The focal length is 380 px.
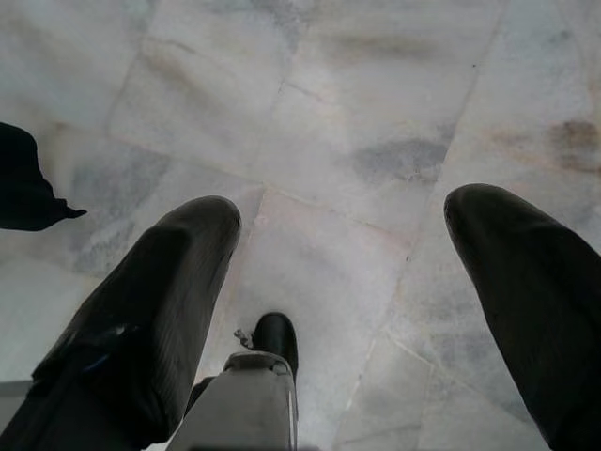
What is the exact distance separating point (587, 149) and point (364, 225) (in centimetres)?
42.6

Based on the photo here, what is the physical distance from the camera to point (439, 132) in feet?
2.222

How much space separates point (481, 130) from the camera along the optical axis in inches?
26.67

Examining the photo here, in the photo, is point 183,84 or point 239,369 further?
point 183,84

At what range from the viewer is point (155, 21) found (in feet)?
2.314

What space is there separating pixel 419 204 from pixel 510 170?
0.580 feet

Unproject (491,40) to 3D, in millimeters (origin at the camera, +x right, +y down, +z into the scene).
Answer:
(353, -336, 692)

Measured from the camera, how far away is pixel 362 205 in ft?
2.182

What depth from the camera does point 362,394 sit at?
62.7 cm

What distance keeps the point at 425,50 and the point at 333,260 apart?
422mm

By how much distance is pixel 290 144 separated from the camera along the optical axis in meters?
0.678

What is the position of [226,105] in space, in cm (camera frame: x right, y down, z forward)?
(-13.4, -21.2, 68.6)

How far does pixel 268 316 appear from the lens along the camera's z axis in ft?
2.097

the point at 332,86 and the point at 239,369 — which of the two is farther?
the point at 332,86

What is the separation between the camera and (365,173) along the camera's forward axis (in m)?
0.671

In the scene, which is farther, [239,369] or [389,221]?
[389,221]

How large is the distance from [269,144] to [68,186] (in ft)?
1.223

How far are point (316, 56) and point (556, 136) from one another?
0.457 metres

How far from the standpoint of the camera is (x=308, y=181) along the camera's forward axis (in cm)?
67.1

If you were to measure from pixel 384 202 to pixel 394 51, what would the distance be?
0.282m

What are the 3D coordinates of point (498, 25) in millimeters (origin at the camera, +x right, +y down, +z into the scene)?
(367, -365, 695)
